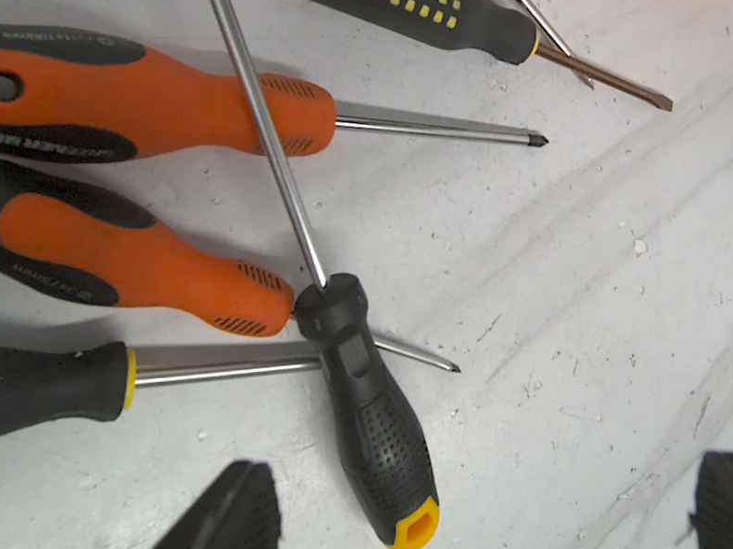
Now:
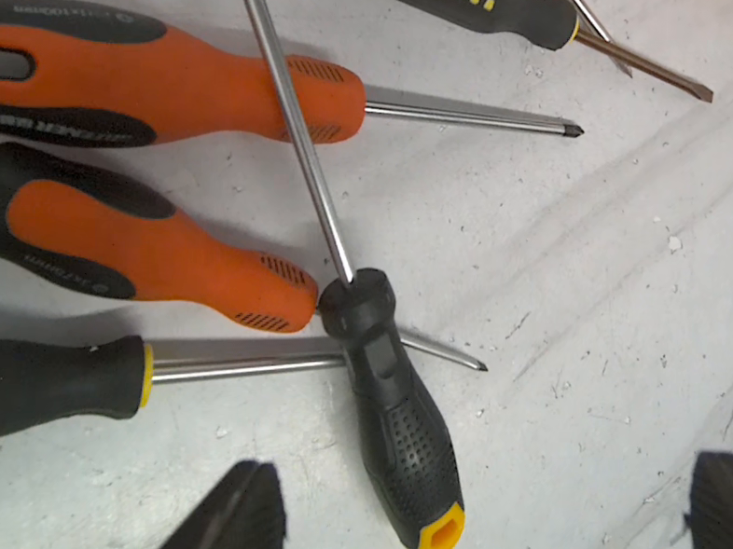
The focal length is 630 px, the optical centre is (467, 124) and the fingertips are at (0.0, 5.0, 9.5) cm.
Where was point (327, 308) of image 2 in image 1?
[302, 311]
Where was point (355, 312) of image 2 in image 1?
[328, 313]
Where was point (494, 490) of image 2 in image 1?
[470, 488]
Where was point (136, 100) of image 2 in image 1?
[118, 117]
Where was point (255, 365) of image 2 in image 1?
[235, 369]
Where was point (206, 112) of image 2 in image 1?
[184, 128]
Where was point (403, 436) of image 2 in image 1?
[377, 432]
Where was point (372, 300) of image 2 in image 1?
[344, 302]
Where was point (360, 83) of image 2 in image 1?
[331, 99]
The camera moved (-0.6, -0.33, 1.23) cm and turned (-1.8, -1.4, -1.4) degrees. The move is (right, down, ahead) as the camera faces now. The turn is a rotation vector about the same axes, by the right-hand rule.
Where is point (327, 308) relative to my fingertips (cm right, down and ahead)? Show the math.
Same point in image 1: (302, 311)
Lens distortion: small
Corrected for the turn = (302, 311) rotated by (1.8, 1.4, 1.4) degrees = (315, 285)
Disparity in y = 285 - 308 = -23 px
Pixels from centre = 285 - 124 = 161 px
Depth = (focal length × move down - pixels from centre × move ahead) / disparity = (630 × (-0.33) - 161 × 1.23) / (-23) = (-207.9 - 198.03) / (-23) = -405.93 / (-23) = 17.6 cm
Right of the camera ≈ -4.0 cm
Down from the camera ≈ 4.9 cm
Offset = (right, down, depth) - fingertips = (-4.0, 4.9, 17.6) - (0.0, 5.0, 9.5) = (-4.0, -0.1, 8.1) cm
Between the fingers? no
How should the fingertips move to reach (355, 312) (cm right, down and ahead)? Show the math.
Same point in image 1: (328, 313)
Lens distortion: small
Corrected for the turn = (328, 313) rotated by (1.8, 1.4, 1.4) degrees = (341, 288)
Disparity in y = 288 - 312 = -24 px
Pixels from centre = 288 - 124 = 164 px
Depth = (focal length × move down - pixels from centre × move ahead) / disparity = (630 × (-0.33) - 164 × 1.23) / (-24) = (-207.9 - 201.72) / (-24) = -409.62 / (-24) = 17.1 cm
Right of the camera ≈ -3.1 cm
Down from the camera ≈ 4.8 cm
Offset = (right, down, depth) - fingertips = (-3.1, 4.8, 17.1) - (0.0, 5.0, 9.5) = (-3.1, -0.2, 7.6) cm
Between the fingers? no
